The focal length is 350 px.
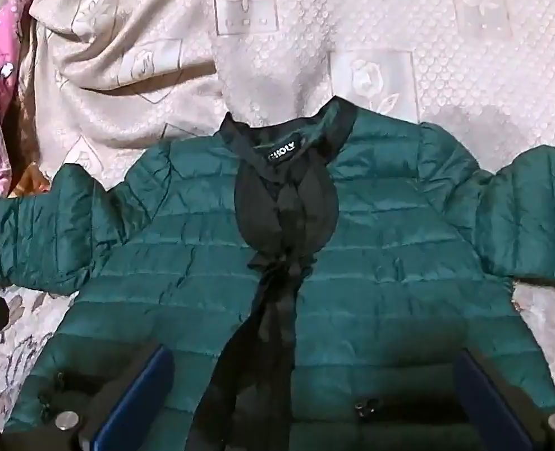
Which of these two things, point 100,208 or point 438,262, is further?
point 100,208

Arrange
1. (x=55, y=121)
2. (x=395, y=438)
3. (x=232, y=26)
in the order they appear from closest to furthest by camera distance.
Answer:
(x=395, y=438), (x=232, y=26), (x=55, y=121)

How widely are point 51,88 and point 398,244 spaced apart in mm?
683

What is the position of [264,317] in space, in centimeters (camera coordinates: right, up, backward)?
(-1.2, -7.4, -27.3)

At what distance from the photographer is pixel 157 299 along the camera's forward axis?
0.307 meters

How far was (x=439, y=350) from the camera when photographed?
21.8 cm

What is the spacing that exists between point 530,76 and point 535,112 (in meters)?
0.053

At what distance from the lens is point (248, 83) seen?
16.59 inches

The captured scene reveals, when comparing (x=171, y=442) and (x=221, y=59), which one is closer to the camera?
(x=171, y=442)

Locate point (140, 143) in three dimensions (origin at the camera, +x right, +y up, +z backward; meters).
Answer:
(-0.210, 0.126, -0.485)

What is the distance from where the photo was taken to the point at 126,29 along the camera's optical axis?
447mm

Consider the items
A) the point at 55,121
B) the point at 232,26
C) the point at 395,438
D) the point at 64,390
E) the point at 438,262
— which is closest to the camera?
the point at 395,438

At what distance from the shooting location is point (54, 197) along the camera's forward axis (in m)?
0.387

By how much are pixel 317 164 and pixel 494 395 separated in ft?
1.172

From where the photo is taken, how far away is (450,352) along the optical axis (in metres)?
0.213

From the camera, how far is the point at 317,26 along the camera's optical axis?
0.397 metres

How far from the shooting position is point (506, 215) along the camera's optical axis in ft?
0.922

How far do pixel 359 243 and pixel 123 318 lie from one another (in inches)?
9.65

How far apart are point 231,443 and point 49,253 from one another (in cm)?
33.6

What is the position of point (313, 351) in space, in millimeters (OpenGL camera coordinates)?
(25, -92, -239)

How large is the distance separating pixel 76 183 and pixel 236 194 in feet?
0.703

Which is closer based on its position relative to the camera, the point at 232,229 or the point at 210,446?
the point at 210,446

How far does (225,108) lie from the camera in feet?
1.564
